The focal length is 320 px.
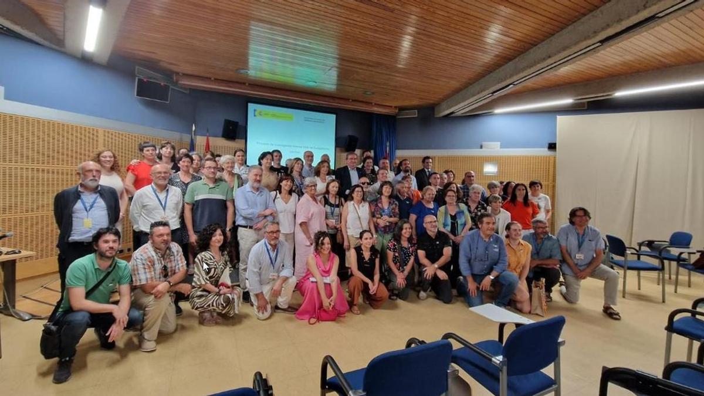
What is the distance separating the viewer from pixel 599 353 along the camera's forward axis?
3068mm

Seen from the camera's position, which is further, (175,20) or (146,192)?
(175,20)

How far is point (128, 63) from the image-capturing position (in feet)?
19.7

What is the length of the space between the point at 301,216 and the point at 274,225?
677mm

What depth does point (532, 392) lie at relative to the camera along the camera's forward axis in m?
1.82

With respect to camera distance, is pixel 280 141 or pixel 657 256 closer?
pixel 657 256

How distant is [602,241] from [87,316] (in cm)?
579

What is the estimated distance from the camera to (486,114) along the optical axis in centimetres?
901

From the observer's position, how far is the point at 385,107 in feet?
29.5

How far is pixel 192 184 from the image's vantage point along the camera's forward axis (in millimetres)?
3955

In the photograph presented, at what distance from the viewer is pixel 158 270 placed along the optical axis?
307 cm

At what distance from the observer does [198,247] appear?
3666 millimetres

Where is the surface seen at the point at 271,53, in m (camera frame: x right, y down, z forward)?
(-1.34, -2.41, 5.41)

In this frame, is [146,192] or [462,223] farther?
[462,223]

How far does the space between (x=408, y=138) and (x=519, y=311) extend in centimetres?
631

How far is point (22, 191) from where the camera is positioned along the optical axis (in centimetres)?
459

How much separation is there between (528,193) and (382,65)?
3.40 m

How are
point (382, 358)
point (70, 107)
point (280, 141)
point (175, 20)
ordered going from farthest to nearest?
point (280, 141) → point (70, 107) → point (175, 20) → point (382, 358)

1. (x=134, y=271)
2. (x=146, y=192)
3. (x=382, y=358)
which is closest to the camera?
(x=382, y=358)

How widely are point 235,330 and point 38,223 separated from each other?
3.84m

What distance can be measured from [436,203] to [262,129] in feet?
15.7

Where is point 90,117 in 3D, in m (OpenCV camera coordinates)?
(-4.36, -1.35, 5.41)

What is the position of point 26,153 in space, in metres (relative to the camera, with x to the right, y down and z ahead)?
(-4.62, -0.63, 4.60)
